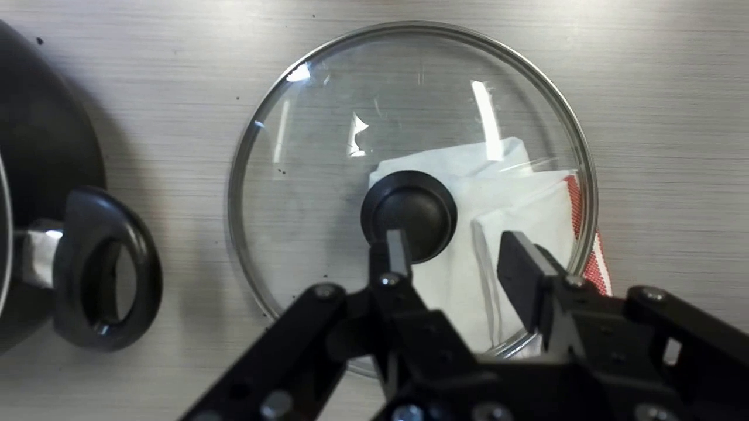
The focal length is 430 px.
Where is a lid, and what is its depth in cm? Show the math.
Pixel: (414, 98)
Edges: (237, 151), (596, 210)
Apparent size = sqrt((596 - 237)**2 + (210 - 151)**2) = 364 px
Real size ~ 25.1 cm
Distance = focal length * real size / apparent size = 430 * 25.1 / 364 = 29.7 cm
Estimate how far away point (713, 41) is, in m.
0.29
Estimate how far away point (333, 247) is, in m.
0.32
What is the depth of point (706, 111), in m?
0.30
